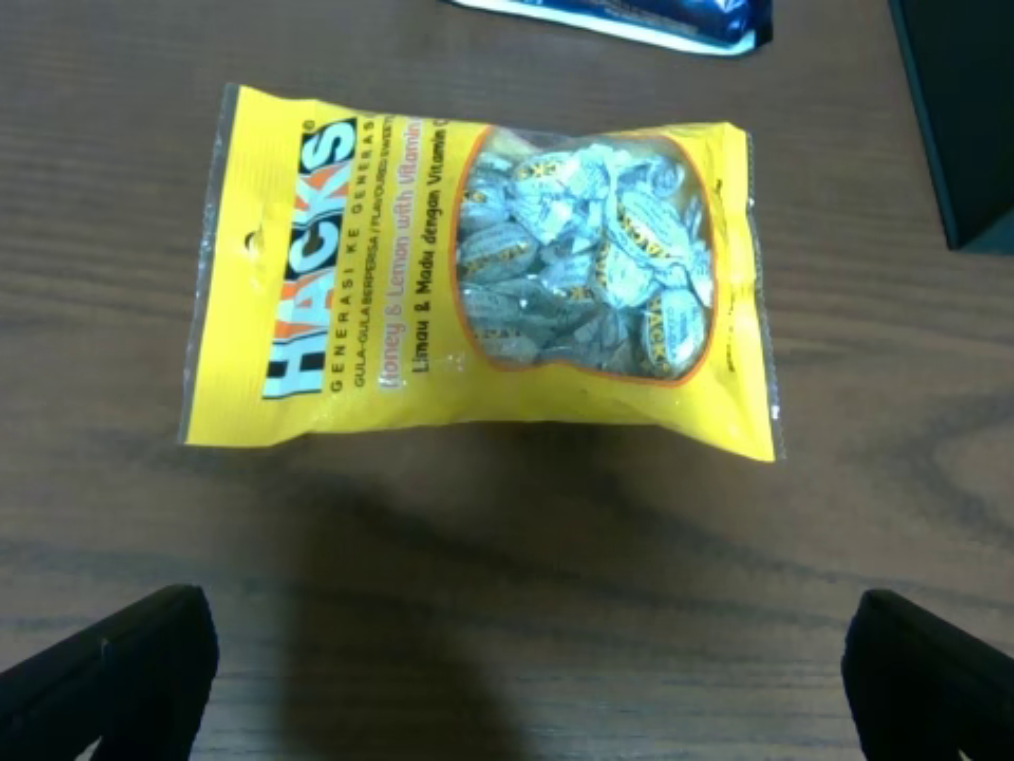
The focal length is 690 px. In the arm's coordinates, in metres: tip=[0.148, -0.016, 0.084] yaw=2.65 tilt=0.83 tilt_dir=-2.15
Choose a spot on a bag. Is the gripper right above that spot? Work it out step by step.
Bag: at (465, 271)
Where the gripper would land: (487, 635)
Gap right in the image ~ -0.010 m
Gap up in the image ~ 0.092 m
Image right, in the arm's axes = (cos(yaw), sin(yaw)) = (cos(2.65), sin(2.65)) = (-0.882, 0.472)
Image up, in the arm's axes = (-sin(yaw), cos(yaw)) = (-0.472, -0.882)
Move = gap right * image right + gap up * image up = -0.010 * (-0.882, 0.472) + 0.092 * (-0.472, -0.882) = (-0.035, -0.086) m
Goal = tip + move = (0.148, -0.016) + (-0.035, -0.086) = (0.113, -0.102) m
Distance to move = sqrt((-0.035)**2 + (-0.086)**2) = 0.093 m
Lined up (within 0.02 m)? 0.093 >= 0.02, so no
